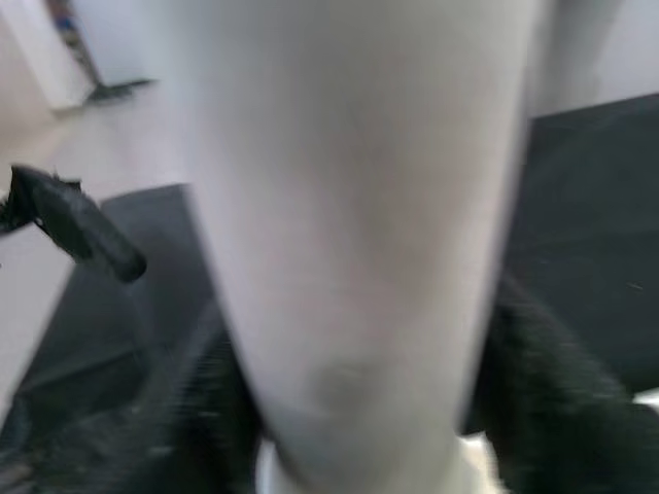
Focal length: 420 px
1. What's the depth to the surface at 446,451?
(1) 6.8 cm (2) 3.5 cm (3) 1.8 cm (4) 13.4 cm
(1)
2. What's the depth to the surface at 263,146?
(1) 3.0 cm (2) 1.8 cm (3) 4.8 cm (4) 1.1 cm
(3)
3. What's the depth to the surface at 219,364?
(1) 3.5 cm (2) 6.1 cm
(2)
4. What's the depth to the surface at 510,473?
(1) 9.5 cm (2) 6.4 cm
(2)
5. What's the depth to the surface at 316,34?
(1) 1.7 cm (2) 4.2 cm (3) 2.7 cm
(2)
